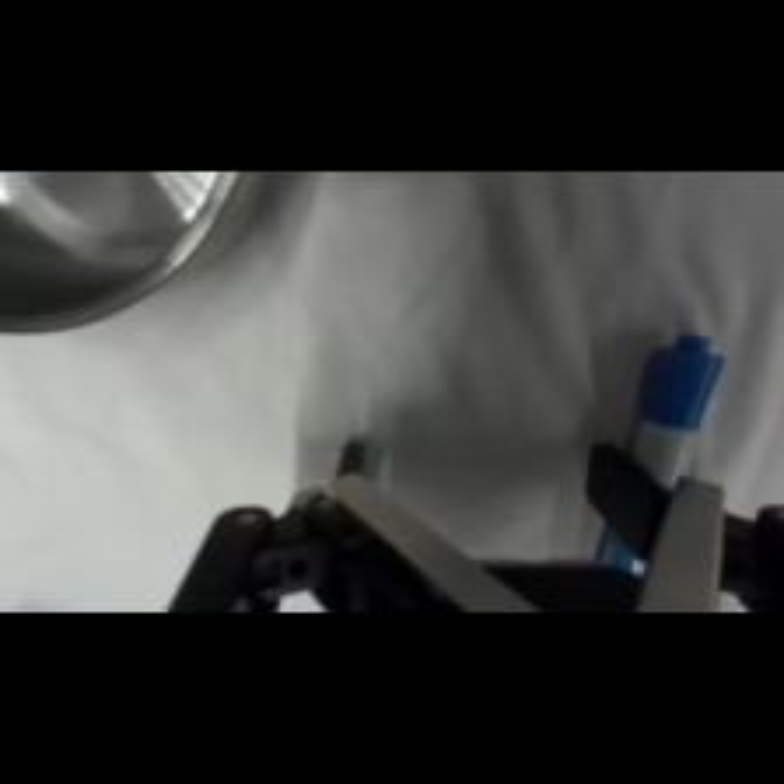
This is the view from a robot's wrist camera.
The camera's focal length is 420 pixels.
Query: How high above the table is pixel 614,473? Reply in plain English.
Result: It's 2.4cm up.
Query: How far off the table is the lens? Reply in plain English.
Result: The camera is at 14.6cm.
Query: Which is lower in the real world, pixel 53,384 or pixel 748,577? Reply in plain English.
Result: It's pixel 53,384.
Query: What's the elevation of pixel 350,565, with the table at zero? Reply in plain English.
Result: It's 6.3cm up.
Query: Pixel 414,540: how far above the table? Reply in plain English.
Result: Its height is 6.7cm.
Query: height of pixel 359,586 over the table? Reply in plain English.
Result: Its height is 6.4cm.
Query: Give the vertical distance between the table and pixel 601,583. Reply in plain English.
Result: It's 7.1cm up.
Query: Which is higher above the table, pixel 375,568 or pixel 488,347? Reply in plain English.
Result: It's pixel 375,568.
